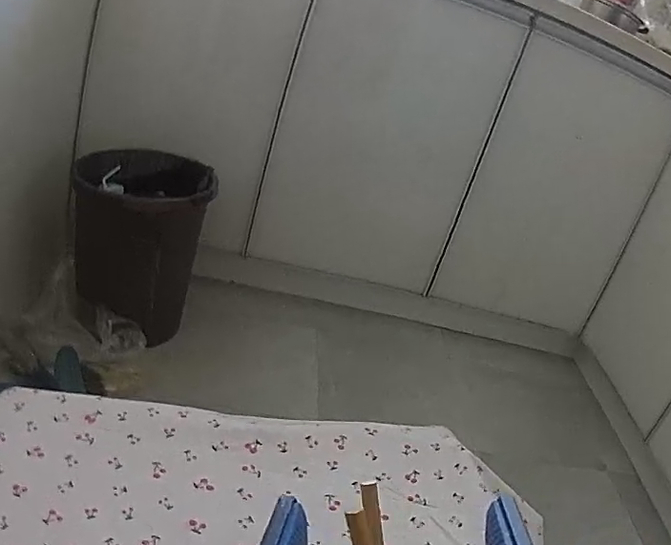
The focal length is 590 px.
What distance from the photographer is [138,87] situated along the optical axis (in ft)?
3.47

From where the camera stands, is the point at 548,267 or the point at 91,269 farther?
the point at 548,267

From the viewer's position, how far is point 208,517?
1.399 feet

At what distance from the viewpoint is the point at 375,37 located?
1.03m

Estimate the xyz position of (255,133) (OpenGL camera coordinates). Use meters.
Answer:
(-0.156, 0.271, -1.113)

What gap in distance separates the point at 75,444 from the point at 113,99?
80.5 centimetres

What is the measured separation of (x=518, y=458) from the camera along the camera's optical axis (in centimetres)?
101.3

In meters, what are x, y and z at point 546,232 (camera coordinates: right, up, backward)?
(0.452, 0.096, -1.220)

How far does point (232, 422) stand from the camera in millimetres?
530

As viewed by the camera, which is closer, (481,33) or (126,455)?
(126,455)

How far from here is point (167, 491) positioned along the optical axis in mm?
441

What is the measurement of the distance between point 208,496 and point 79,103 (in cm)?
90.5

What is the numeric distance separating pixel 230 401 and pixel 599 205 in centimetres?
86.2

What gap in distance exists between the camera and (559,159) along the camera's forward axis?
114.2cm

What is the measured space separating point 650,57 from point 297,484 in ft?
3.49

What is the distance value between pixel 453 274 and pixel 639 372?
45.1cm

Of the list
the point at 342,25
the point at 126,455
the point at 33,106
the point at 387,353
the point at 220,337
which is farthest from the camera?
the point at 387,353

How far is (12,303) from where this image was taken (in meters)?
0.92

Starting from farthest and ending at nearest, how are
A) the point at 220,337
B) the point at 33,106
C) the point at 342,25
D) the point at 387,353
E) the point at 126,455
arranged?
1. the point at 387,353
2. the point at 220,337
3. the point at 342,25
4. the point at 33,106
5. the point at 126,455

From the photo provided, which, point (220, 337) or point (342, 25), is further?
point (220, 337)

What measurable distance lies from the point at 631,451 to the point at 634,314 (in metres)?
0.29

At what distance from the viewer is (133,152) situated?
104.9 cm

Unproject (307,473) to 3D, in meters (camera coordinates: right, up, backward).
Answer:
(-0.026, -0.176, -0.499)
